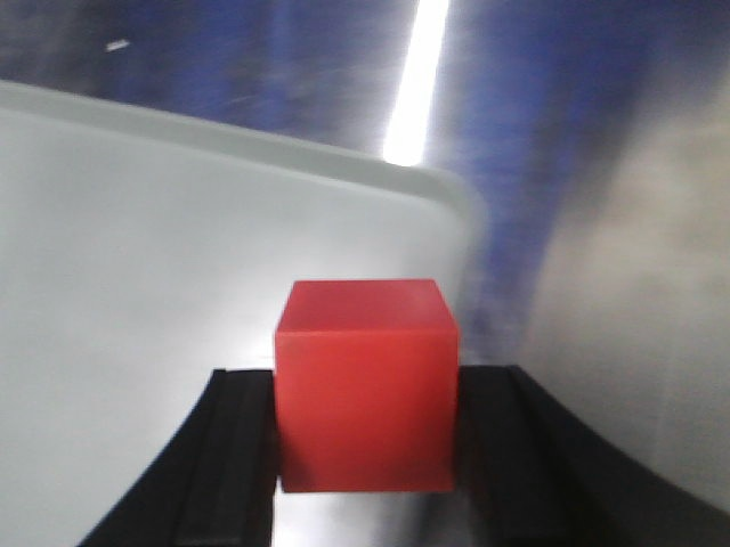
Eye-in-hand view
Operator: Tell me if the red block would slide into a 6.3 cm opening without touching the sides. Write 1 for yes and 0 for no.
Robot: 1
